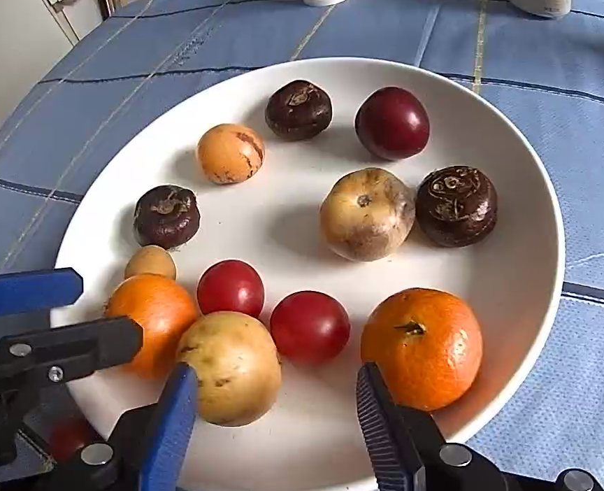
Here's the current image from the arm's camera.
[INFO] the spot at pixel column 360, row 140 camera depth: 23 cm
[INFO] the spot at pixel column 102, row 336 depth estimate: 13 cm
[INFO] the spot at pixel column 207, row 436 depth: 16 cm
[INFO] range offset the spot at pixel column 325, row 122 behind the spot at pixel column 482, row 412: 13 cm
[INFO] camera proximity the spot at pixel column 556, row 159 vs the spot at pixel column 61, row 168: the spot at pixel column 556, row 159
